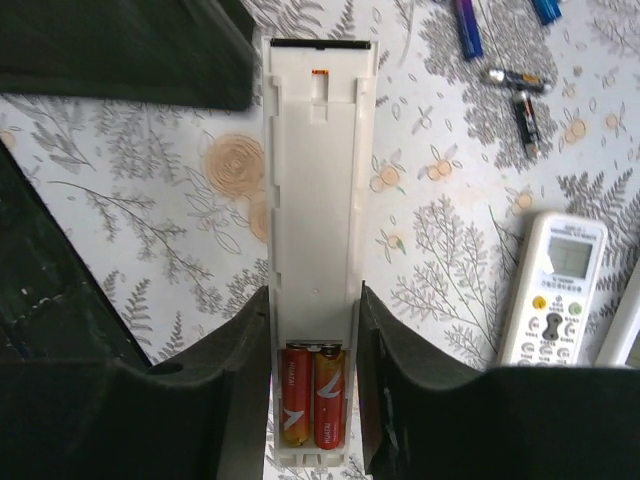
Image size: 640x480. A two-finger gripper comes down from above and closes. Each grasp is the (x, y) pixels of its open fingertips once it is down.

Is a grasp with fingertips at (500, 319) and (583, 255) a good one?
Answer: No

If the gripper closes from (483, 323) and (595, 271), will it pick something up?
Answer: Yes

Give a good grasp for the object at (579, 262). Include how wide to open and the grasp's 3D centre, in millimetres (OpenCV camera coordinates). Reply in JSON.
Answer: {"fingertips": [[487, 272], [595, 294]], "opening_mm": 80, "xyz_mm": [150, 27, 264]}

